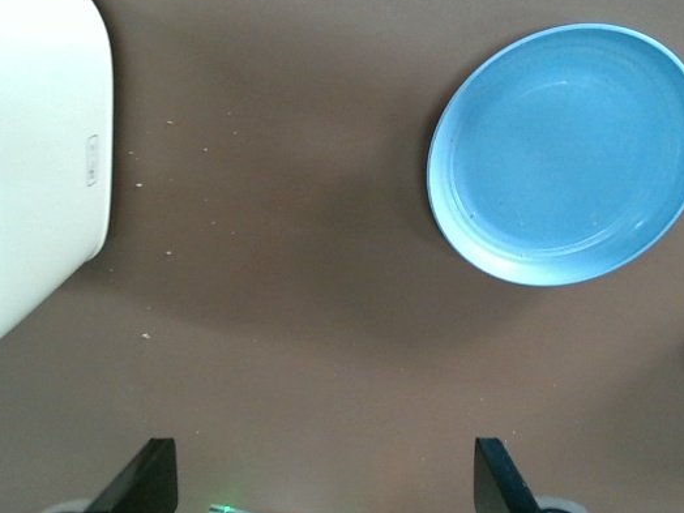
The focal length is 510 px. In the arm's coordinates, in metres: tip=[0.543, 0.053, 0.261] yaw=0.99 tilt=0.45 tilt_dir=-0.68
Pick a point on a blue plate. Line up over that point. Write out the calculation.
Blue plate: at (568, 148)
Where the gripper would land: (359, 159)
Gap right in the image ≈ 0.158 m
Gap up in the image ≈ 0.009 m
Image right, in the arm's axes = (cos(yaw), sin(yaw)) = (cos(0.99), sin(0.99)) = (0.549, 0.836)
Image up, in the arm's axes = (-sin(yaw), cos(yaw)) = (-0.836, 0.549)
Move = gap right × image right + gap up × image up = 0.158 × (0.549, 0.836) + 0.009 × (-0.836, 0.549) = (0.079, 0.137) m
Target = tip + move = (0.543, 0.053) + (0.079, 0.137) = (0.622, 0.190) m
Distance to move = √(0.079² + 0.137²) = 0.158 m
Already lined up (within 0.02 m)? 0.158 ≥ 0.02, so no
